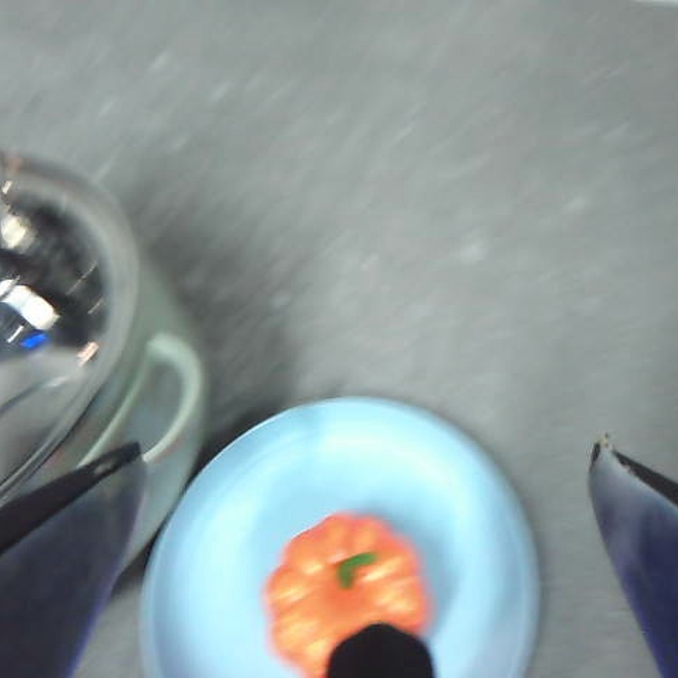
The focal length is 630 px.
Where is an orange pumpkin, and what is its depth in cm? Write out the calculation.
Pixel: (348, 575)
Endpoints: (273, 621), (415, 555)
Apparent span = sqrt((415 - 273)^2 + (621 - 555)^2) = 157 px
Real span ≈ 7.2 cm
Depth = focal length * real span / apparent span = 630 * 7.2 / 157 = 28.9 cm
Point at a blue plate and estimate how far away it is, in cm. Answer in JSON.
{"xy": [384, 459], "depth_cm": 38.3}
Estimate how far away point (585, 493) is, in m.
0.369
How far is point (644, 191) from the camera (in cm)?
48.4
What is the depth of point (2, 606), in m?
0.083
